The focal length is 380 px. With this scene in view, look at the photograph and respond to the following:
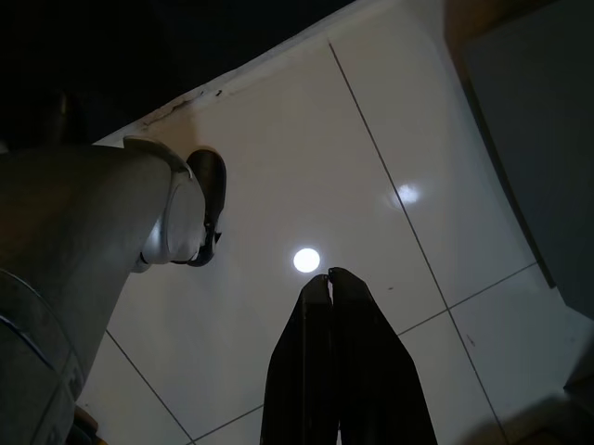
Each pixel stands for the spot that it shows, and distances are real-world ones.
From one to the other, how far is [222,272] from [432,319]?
0.410 metres

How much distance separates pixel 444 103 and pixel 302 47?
0.854 feet

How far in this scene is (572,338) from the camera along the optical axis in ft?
2.575

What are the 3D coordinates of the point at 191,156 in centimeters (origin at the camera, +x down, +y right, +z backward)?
(-10.0, -17.0, -61.2)

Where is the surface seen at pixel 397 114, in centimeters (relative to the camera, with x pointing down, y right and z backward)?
(-17.5, 17.2, -64.0)

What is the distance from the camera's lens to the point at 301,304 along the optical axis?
8.3cm

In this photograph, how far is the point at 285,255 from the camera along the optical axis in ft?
2.191

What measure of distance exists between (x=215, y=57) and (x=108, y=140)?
220mm

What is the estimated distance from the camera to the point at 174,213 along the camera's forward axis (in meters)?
0.285

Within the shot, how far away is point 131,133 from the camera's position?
1.995 feet

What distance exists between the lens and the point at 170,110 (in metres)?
0.604

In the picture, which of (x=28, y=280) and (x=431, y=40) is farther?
(x=431, y=40)

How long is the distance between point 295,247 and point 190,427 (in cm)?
40.1

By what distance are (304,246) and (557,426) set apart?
2.305 ft

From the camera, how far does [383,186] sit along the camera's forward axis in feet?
2.180

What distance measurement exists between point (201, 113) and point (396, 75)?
0.328 meters

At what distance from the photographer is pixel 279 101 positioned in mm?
615

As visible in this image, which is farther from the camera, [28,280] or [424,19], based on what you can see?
[424,19]

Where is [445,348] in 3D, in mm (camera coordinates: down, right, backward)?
(258, 294, -738)

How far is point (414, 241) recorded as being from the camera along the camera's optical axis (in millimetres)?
690
